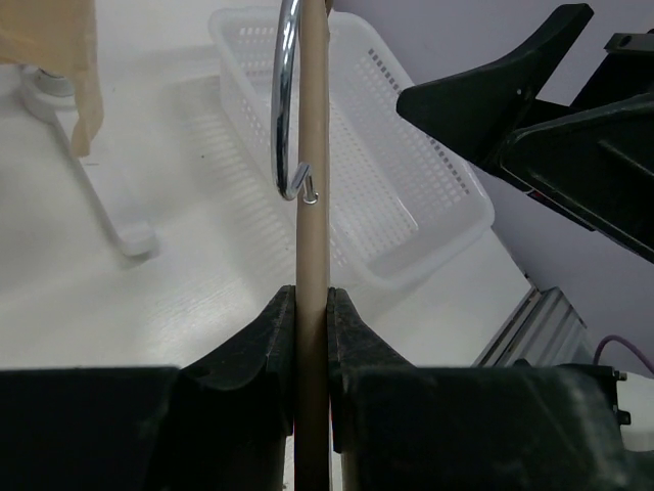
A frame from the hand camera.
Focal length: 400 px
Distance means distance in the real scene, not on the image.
Q: how far apart the spot at (x=49, y=393) and the spot at (x=41, y=220)
A: 384 mm
Q: how far apart the spot at (x=114, y=157) and the spot at (x=185, y=98)
A: 122 mm
Q: how far apart the spot at (x=44, y=210) and the spot at (x=527, y=275)
A: 708 mm
Q: So how far away from us is the spot at (x=114, y=157) in this picture?
A: 398 mm
Q: For my depth test, please say which of the spot at (x=527, y=275) and the spot at (x=273, y=254) is the farther object.
A: the spot at (x=527, y=275)
Q: Depth to the spot at (x=185, y=98), please.
A: 472 mm
